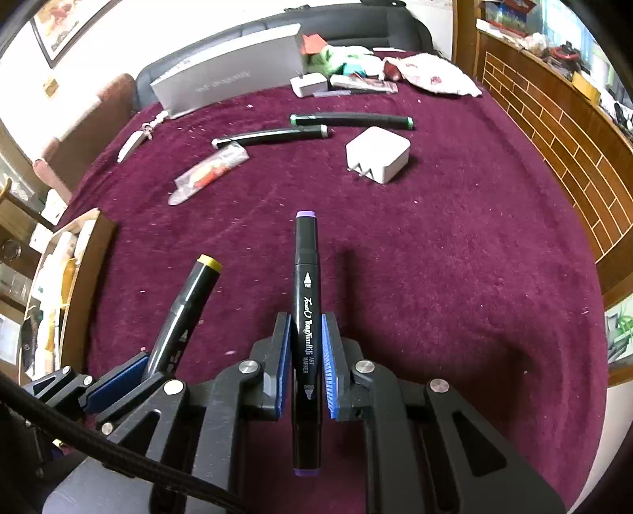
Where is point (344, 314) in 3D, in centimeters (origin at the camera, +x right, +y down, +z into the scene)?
(2.7, 3.6, 15.9)

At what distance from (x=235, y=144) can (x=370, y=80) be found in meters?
0.240

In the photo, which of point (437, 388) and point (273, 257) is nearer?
point (437, 388)

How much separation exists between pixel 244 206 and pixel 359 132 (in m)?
0.155

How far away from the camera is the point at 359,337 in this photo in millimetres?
149

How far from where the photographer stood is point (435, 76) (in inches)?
9.90

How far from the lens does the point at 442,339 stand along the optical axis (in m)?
0.136

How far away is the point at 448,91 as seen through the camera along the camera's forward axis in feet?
0.837

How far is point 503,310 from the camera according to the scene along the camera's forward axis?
0.132 m

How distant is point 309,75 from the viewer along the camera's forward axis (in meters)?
0.303

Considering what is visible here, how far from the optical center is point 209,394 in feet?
0.220

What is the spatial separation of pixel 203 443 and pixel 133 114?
192.0 centimetres

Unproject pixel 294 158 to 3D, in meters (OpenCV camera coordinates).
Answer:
(-0.011, -0.108, 0.243)

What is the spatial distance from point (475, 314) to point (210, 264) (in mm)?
174

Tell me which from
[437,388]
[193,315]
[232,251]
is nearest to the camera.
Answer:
[437,388]

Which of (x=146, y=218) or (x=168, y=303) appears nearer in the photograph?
(x=168, y=303)

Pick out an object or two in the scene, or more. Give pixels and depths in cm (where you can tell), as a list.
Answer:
- purple-capped marker [306, 316]: 11.4 cm
- clear packet [208, 174]
- green-capped marker [352, 119]: 24.7 cm
- maroon bench [455, 257]: 16.0 cm
- grey-capped marker [271, 137]: 25.5 cm
- white charger [378, 154]: 19.4 cm

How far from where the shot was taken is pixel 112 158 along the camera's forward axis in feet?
1.256
